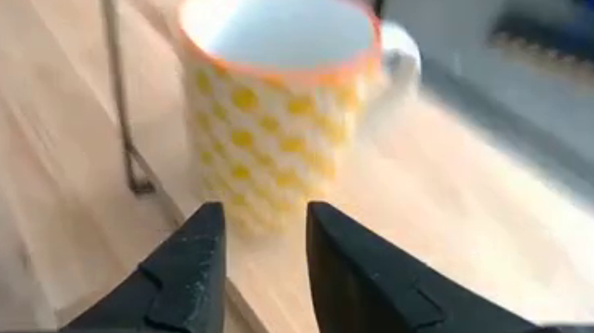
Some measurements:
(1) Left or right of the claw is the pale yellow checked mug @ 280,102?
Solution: Right.
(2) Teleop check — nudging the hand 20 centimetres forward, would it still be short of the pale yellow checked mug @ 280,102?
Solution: No.
